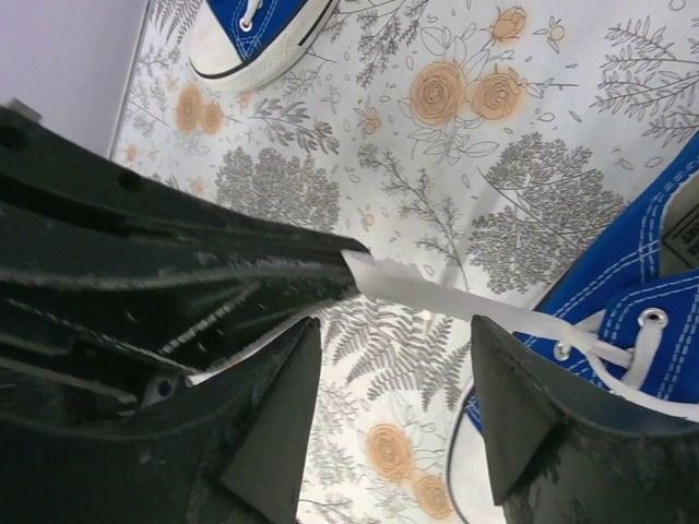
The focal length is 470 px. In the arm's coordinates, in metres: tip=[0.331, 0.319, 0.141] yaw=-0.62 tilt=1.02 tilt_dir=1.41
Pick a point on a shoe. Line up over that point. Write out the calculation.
Shoe: pixel (252, 35)
Spot straight below the gripper: (540, 300)
Error right in the image ≈ -0.199 m
Error up in the image ≈ 0.188 m
Image right, in the arm's axes = (cos(yaw), sin(yaw)) = (cos(-0.62), sin(-0.62)) = (0.814, -0.581)
Image up, in the arm's axes = (-sin(yaw), cos(yaw)) = (0.581, 0.814)
Move = error right × image right + error up × image up = -0.199 × (0.814, -0.581) + 0.188 × (0.581, 0.814) = (-0.053, 0.269) m
Target = tip + move = (0.331, 0.319) + (-0.053, 0.269) = (0.278, 0.588) m
Distance to move = √((-0.053)² + 0.269²) = 0.274 m
Already lined up (within 0.02 m)? 0.274 ≥ 0.02, so no
